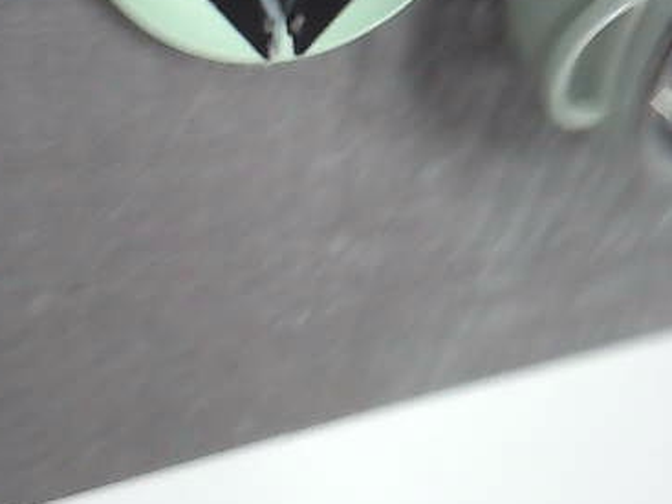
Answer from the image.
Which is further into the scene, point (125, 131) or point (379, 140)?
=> point (379, 140)
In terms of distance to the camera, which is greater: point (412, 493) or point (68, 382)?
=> point (412, 493)
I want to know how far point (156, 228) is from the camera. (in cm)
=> 51.7
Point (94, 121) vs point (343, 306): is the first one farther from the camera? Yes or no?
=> No.
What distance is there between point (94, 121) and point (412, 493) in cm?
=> 51.5
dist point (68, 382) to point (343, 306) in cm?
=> 21.9
